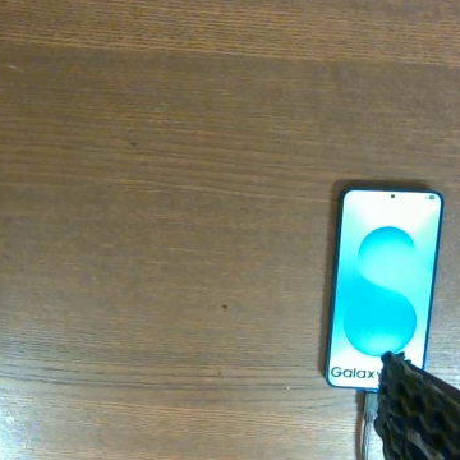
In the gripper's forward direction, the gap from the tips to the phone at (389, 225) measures 213 mm.
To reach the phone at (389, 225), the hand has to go right.
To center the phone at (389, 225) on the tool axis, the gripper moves 151 mm right and 62 mm down.
